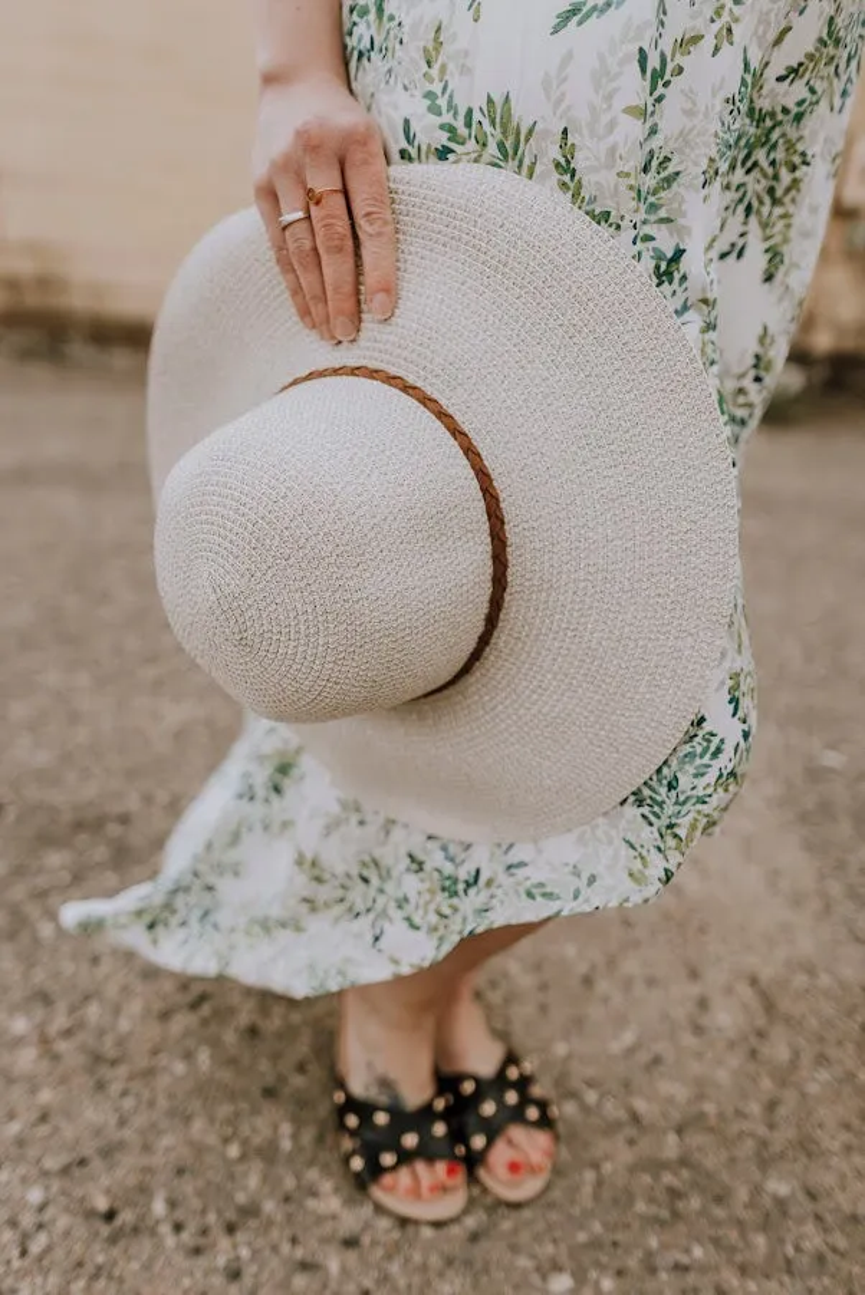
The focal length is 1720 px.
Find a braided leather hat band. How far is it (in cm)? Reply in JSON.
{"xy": [479, 477], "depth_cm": 89.2}
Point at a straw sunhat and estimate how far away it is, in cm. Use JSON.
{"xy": [447, 510], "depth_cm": 88.0}
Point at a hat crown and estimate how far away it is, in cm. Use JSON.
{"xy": [325, 553], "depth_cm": 85.7}
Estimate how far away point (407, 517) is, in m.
0.866
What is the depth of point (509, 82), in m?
0.877
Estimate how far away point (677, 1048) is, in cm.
127.2
